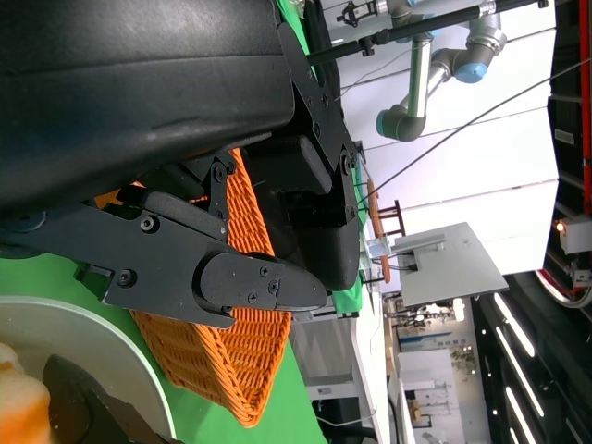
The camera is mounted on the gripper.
(1) depth of the surface at x=565, y=394
Measure in feet.
Solution: 13.0 feet
(2) How much farther away does the surface at x=523, y=290 sit than the surface at x=392, y=60, in feet?
Solution: 8.4 feet
(3) What's the distance between the surface at x=247, y=388 and the surface at x=547, y=232, in feet?
Solution: 7.2 feet
(4) Check whether the distance from the camera to the surface at x=547, y=232 exceeds 4 feet.
Solution: Yes
